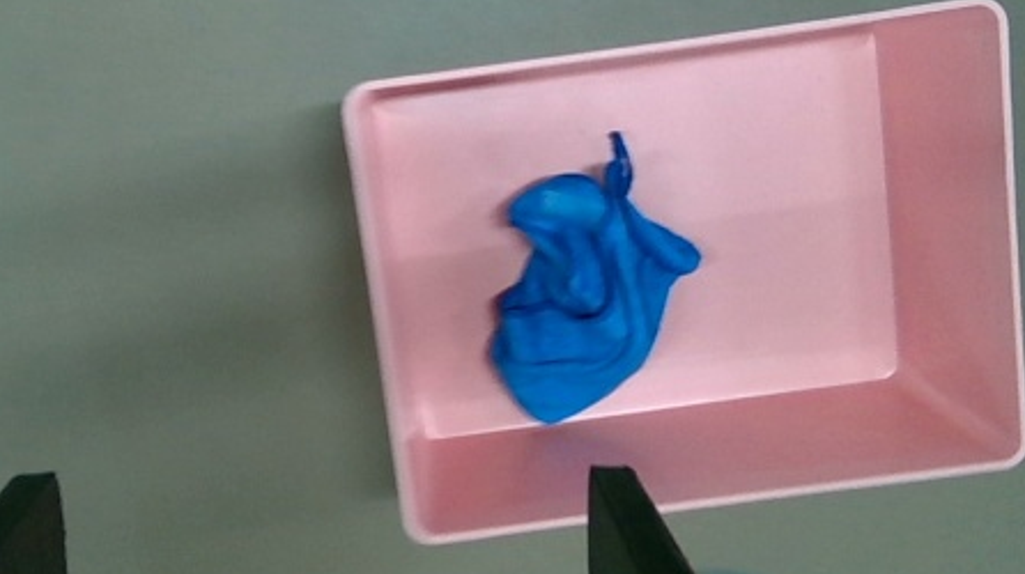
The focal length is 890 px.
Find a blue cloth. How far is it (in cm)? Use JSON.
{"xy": [587, 306], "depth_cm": 50.1}
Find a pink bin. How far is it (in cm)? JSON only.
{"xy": [830, 157], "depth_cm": 52.8}
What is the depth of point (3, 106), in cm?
52.8
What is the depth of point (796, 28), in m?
0.424
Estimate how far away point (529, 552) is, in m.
0.565
